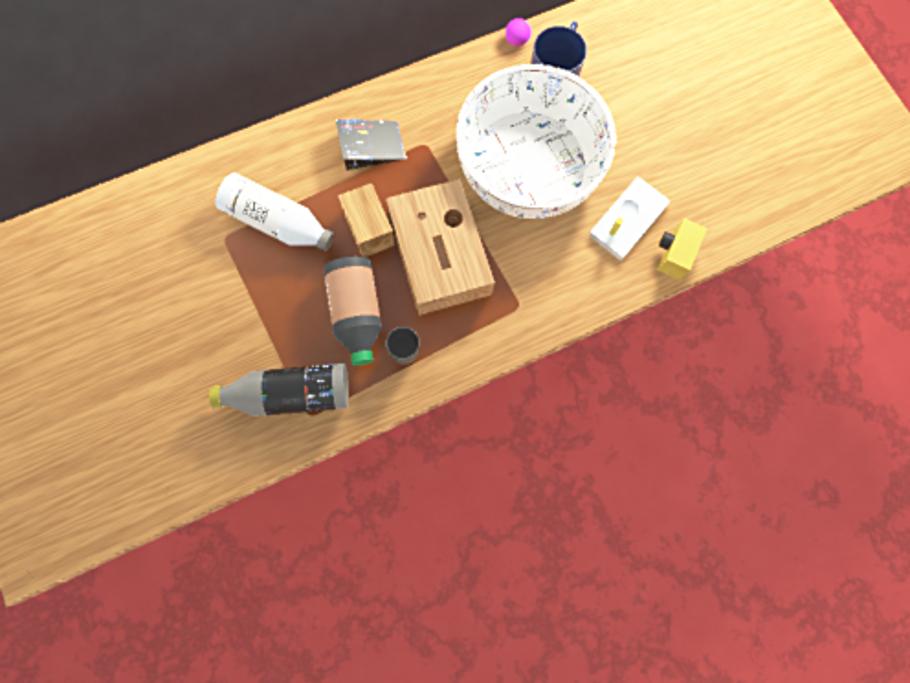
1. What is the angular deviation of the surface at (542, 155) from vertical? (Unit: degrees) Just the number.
90
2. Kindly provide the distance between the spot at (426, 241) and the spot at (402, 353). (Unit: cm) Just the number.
16.6
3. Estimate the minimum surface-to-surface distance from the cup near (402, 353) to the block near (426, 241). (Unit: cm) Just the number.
3.5
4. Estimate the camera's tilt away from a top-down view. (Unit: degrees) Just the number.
13
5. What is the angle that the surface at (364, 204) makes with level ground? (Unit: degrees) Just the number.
0
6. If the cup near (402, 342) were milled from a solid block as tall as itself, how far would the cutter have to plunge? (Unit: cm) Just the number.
5.0
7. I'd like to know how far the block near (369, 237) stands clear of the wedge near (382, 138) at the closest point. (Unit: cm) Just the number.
5.8
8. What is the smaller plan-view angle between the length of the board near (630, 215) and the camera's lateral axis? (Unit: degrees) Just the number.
49
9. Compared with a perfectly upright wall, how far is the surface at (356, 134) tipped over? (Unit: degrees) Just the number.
66
